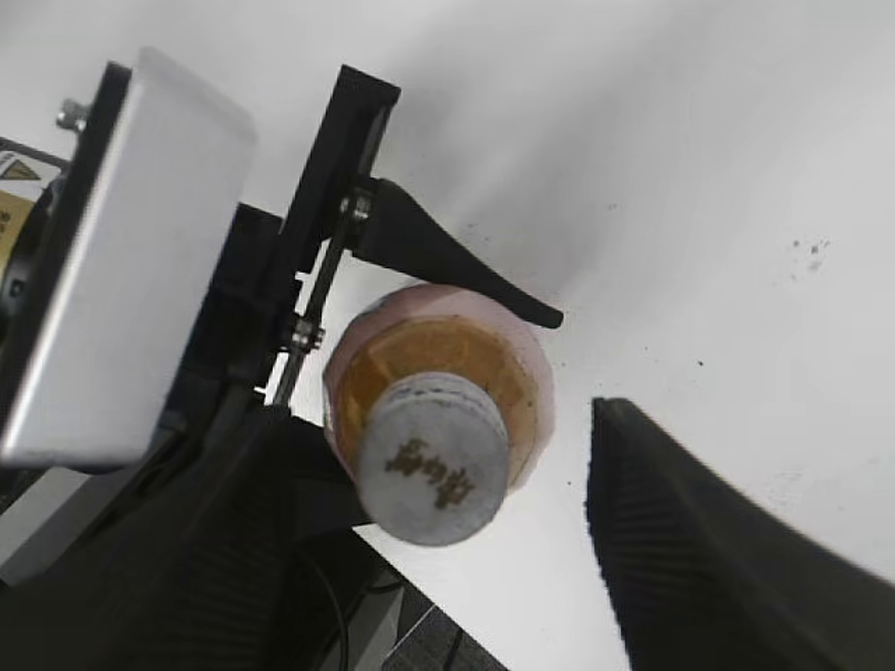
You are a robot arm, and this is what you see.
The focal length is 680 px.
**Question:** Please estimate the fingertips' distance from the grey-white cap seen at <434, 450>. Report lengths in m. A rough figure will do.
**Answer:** 0.01 m

